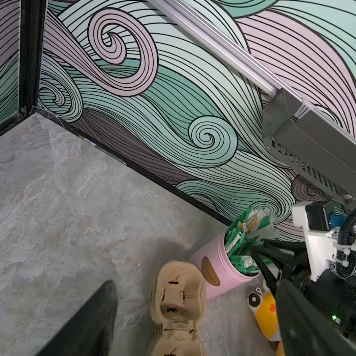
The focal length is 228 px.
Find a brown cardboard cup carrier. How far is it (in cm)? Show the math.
Pixel: (180, 297)
Opposite edges: (149, 307), (205, 308)
Size in pixels = √((205 − 149)² + (308 − 307)²) = 56 px
Physical size ≈ 10.9 cm
Distance = focal length × physical size ÷ size in pixels = 228 × 10.9 ÷ 56 = 44.4 cm
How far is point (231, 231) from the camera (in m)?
0.422
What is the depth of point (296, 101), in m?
0.445
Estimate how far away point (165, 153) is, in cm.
64.1
